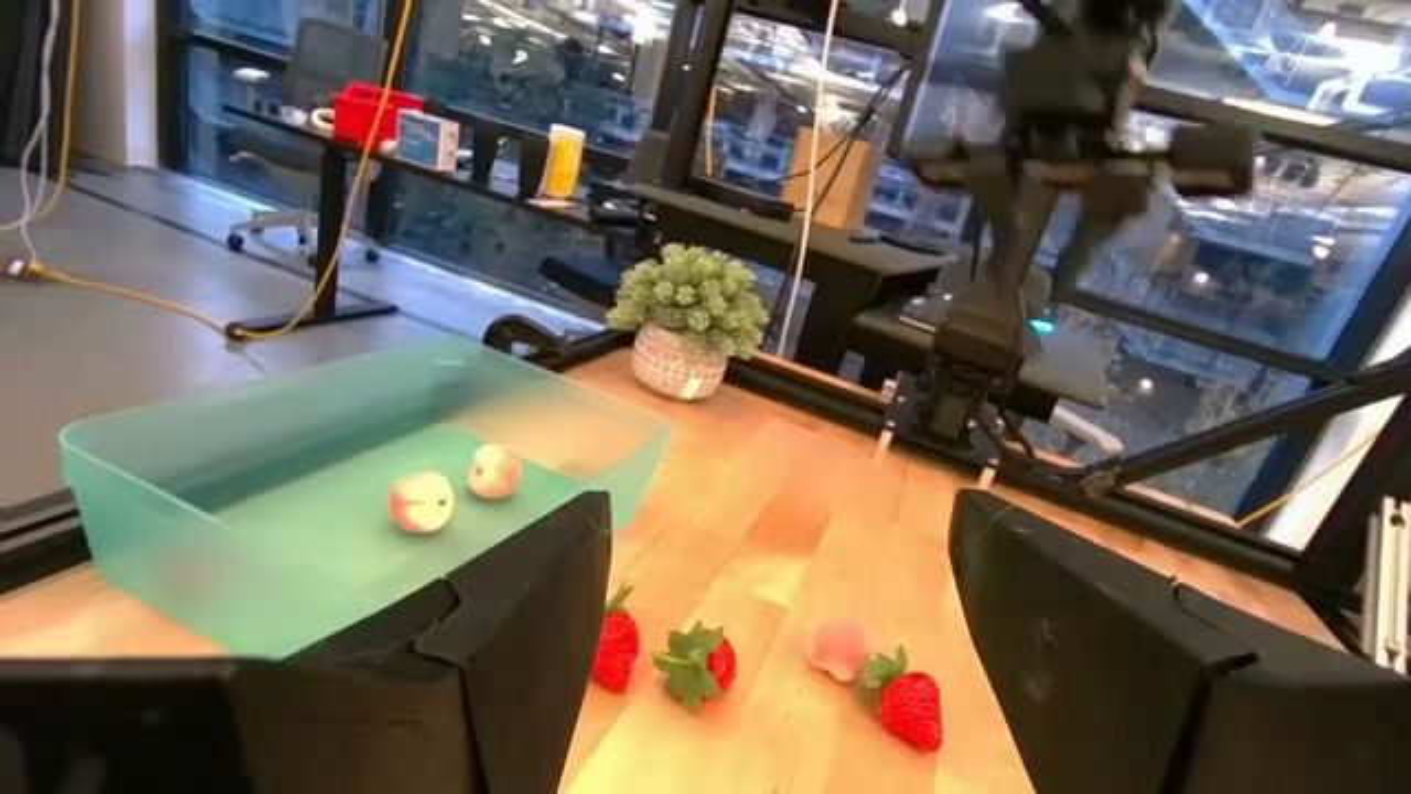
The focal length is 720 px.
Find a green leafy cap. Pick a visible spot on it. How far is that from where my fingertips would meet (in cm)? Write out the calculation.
Where the fingertips would meet: at (778, 530), depth ≈ 11.0 cm
Green leafy cap: at (693, 684), depth ≈ 32.6 cm
Forward = object depth − fingertip depth = 32.6 − 11.0 = 21.6 cm
Right of the fingertips ≈ -1.9 cm
Down from the fingertips ≈ 10.9 cm
Total distance = √(forward² + right² + down²) = √(21.6² + (-1.9)² + 10.9²) = 24.3 cm
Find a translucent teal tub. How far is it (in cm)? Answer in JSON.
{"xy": [228, 481], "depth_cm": 37.3}
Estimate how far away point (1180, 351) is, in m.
2.813
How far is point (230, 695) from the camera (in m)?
0.035
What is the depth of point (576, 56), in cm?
327.6
